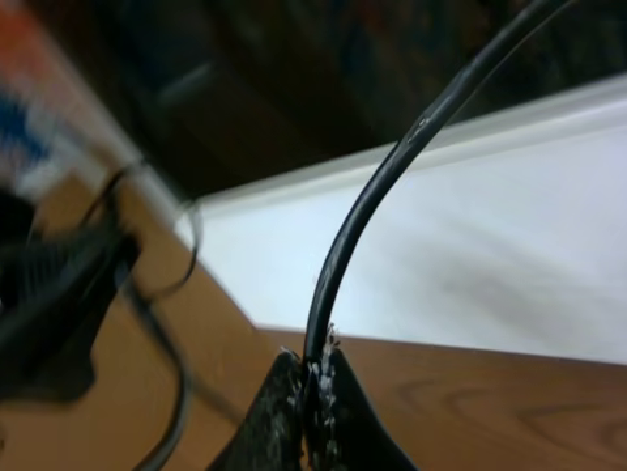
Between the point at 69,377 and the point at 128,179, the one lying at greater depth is the point at 128,179.
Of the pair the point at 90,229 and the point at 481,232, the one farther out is the point at 481,232.
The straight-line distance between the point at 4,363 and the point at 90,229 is 7 cm.
